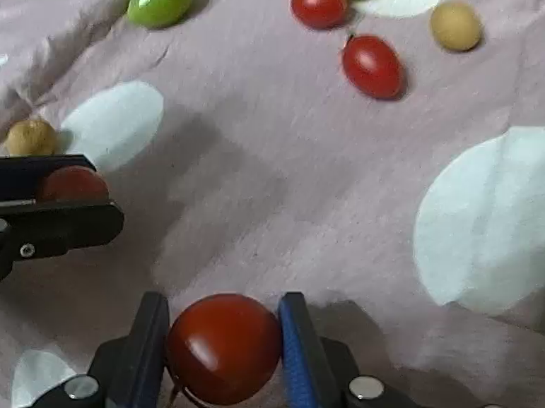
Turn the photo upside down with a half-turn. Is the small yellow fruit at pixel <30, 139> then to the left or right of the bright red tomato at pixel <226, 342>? right
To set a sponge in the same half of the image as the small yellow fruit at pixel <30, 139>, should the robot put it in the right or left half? left
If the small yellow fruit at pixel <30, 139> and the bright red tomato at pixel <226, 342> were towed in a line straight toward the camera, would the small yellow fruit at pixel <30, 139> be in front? no
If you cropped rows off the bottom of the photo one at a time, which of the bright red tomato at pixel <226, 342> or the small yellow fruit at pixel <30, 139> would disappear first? the bright red tomato
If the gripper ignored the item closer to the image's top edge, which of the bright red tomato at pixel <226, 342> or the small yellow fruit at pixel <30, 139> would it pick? the bright red tomato
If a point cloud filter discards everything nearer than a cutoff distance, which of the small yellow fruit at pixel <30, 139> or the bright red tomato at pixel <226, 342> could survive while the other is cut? the small yellow fruit
